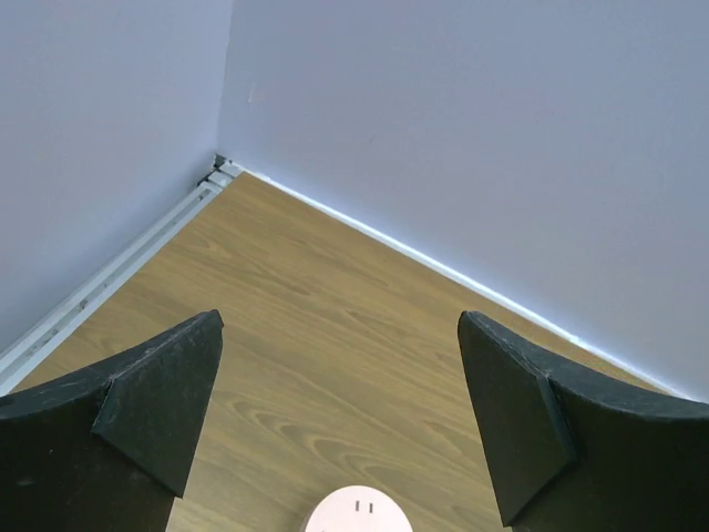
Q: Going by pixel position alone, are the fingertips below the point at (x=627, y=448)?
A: No.
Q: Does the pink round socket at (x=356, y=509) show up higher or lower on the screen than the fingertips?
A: Lower.
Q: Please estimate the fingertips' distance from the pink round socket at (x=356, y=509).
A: About 0.287 m.
